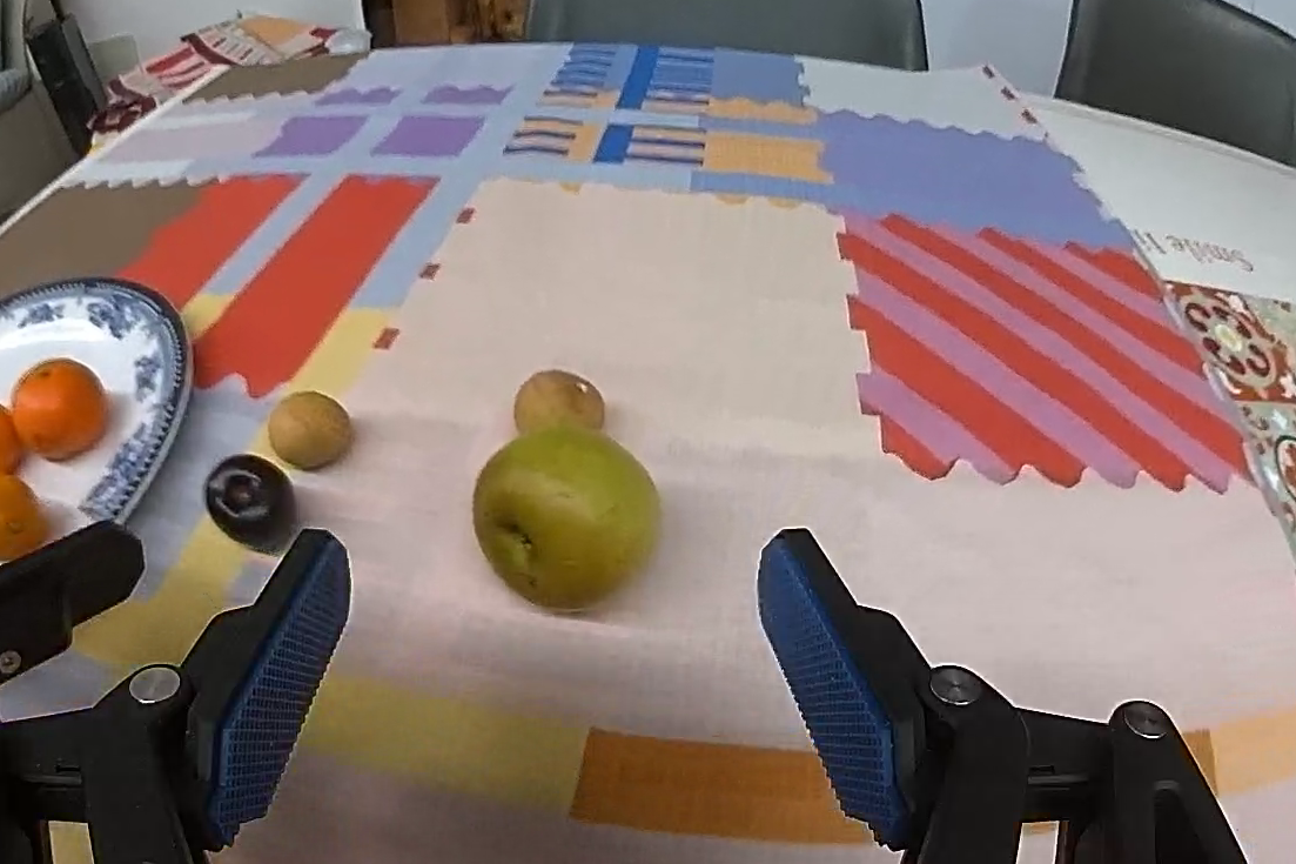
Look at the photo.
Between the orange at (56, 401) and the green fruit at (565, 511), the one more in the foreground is the green fruit.
